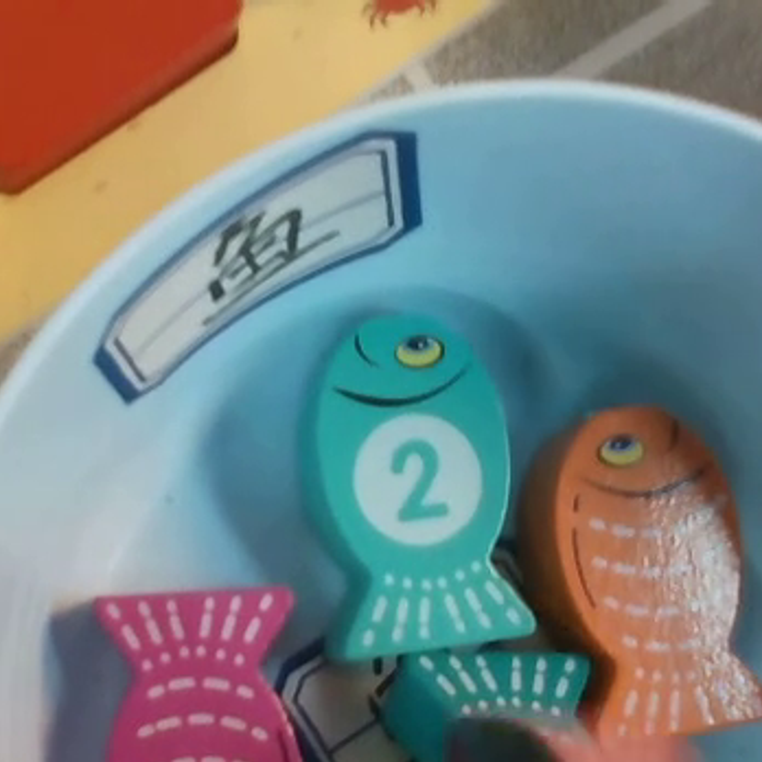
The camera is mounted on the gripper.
Query: Is the orange fish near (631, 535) lost if only the left half of the frame is kept?
Result: yes
Query: Of two statements, 'the orange fish is left of the centre' and 'the orange fish is right of the centre', which is false, the second or the first?
Result: the first
